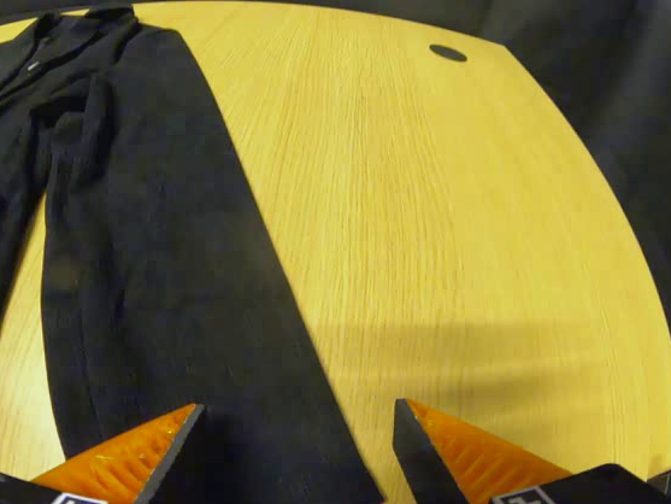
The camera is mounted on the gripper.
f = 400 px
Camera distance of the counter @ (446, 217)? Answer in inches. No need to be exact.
The counter @ (446, 217) sits about 10 in away.
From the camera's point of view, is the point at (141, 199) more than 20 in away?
Nope.
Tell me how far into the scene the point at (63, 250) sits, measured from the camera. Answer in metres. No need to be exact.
Maybe 0.19 m.
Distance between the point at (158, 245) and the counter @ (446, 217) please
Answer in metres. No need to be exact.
Roughly 0.18 m in a straight line.
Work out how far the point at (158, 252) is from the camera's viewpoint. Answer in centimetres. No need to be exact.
Around 21 cm.
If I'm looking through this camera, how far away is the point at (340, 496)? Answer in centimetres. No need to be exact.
14 cm, roughly.
